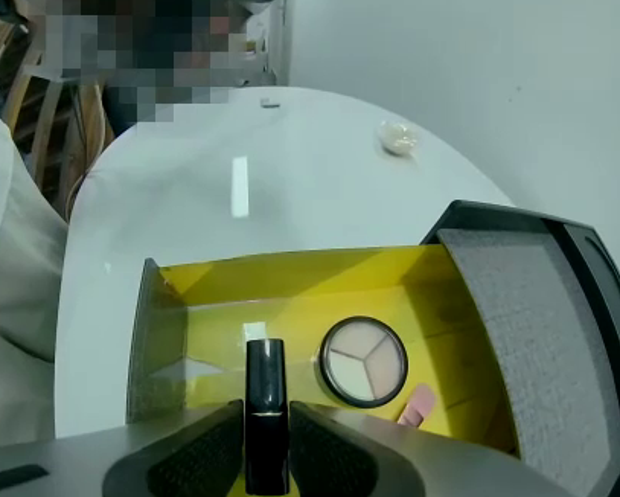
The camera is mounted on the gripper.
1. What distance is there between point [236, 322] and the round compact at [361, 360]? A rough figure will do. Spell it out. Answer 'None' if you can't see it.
Seventy-eight millimetres
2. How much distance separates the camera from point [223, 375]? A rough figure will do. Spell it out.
One hundred eleven millimetres
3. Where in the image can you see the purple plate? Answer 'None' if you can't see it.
None
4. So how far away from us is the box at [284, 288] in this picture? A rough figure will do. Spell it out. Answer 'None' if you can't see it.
One hundred forty millimetres
